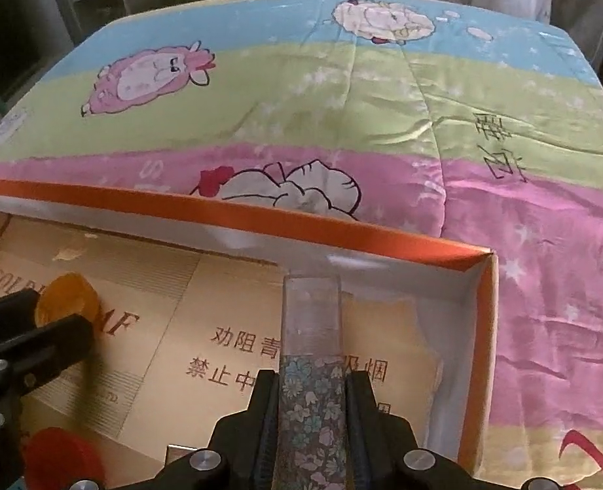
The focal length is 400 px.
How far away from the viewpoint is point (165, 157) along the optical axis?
216 millimetres

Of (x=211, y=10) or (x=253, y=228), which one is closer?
(x=253, y=228)

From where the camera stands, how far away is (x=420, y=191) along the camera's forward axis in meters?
0.181

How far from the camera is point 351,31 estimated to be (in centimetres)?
29.0

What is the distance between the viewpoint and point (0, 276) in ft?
0.582

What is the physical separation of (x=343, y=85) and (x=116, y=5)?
1797 millimetres

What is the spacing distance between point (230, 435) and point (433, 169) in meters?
0.157

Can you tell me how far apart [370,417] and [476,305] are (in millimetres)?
53

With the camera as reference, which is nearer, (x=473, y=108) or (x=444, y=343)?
(x=444, y=343)

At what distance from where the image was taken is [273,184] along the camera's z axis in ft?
0.625

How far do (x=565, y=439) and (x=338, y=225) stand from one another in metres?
0.112

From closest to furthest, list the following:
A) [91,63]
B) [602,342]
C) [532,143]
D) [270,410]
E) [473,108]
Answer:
[270,410]
[602,342]
[532,143]
[473,108]
[91,63]

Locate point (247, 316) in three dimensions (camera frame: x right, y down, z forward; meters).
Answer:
(-0.020, 0.027, 0.148)

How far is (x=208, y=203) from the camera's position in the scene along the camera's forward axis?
0.144 meters

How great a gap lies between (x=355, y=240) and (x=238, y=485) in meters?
0.088

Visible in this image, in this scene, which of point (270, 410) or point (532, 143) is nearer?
point (270, 410)

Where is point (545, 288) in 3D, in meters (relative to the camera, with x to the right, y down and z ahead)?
(0.100, 0.016, 0.144)

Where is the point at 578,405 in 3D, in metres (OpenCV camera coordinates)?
(0.102, 0.057, 0.114)

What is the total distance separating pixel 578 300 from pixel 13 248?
0.935 ft

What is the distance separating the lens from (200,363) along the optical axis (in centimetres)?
13.8

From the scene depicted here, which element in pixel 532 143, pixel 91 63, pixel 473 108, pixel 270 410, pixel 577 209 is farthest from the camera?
pixel 91 63

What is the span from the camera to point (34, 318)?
5.89 inches

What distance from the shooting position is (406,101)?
0.740 feet
